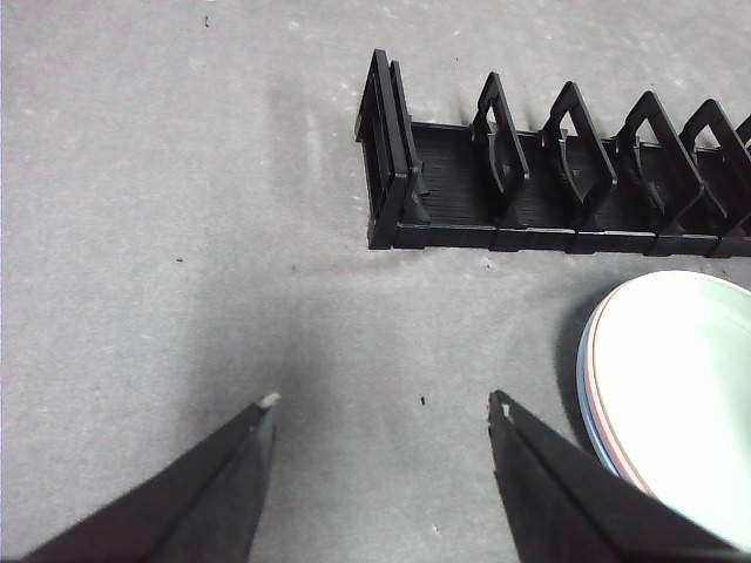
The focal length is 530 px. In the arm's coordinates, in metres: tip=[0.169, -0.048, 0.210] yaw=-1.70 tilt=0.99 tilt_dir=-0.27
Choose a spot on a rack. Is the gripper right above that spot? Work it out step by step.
Rack: at (481, 184)
Going straight down, the gripper lands at: (310, 550)
Gap right in the image: about 0.117 m
Gap up in the image: about 0.269 m
Image right, in the arm's axes = (cos(yaw), sin(yaw)) = (cos(-1.70), sin(-1.70)) = (-0.129, -0.992)
Image up, in the arm's axes = (-sin(yaw), cos(yaw)) = (0.992, -0.129)
Move = gap right * image right + gap up * image up = 0.117 * (-0.129, -0.992) + 0.269 * (0.992, -0.129) = (0.252, -0.151) m
Target = tip + move = (0.169, -0.048) + (0.252, -0.151) = (0.421, -0.199) m
Length of the move = sqrt(0.252^2 + (-0.151)^2) = 0.294 m
Lined up (within 0.02 m)? 0.294 >= 0.02, so no
